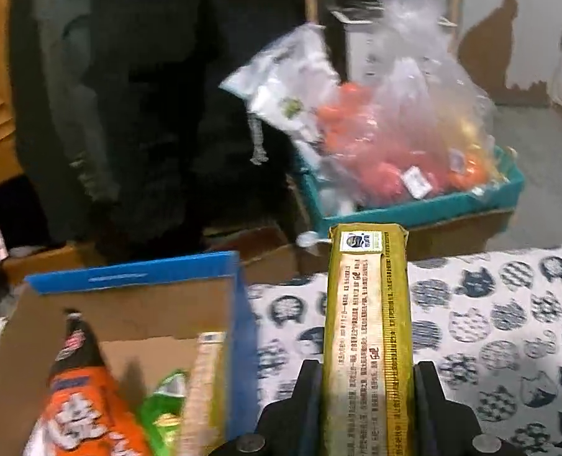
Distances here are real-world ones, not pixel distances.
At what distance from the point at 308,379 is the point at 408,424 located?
0.105 ft

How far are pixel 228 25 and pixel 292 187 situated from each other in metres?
0.286

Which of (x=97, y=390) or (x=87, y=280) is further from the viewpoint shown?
(x=87, y=280)

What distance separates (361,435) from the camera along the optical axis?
0.092 m

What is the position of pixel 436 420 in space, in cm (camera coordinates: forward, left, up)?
(8.0, -3.7, -4.8)

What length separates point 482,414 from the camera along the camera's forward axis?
0.270 meters

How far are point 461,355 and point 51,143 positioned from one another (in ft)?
2.102

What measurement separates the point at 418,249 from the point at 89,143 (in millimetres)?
537

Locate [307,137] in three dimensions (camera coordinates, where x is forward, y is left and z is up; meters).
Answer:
(0.573, -0.036, 0.139)

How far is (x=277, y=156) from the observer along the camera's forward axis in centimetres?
61.0

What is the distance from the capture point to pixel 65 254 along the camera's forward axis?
778 millimetres

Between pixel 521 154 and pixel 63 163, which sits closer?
pixel 63 163

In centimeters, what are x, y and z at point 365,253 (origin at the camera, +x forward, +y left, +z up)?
(15.1, -3.4, -1.0)

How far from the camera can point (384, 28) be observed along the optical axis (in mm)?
477

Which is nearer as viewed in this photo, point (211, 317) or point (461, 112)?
point (211, 317)

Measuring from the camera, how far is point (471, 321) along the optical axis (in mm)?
339

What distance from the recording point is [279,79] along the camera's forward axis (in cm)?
54.4

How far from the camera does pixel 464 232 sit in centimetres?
56.4

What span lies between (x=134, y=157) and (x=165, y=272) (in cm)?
27.2

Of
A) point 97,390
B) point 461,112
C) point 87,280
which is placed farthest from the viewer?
point 461,112

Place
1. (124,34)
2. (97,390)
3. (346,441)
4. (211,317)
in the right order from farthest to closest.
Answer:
(124,34)
(211,317)
(97,390)
(346,441)

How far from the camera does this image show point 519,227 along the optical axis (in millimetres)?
941

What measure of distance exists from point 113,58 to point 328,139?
1.111 ft
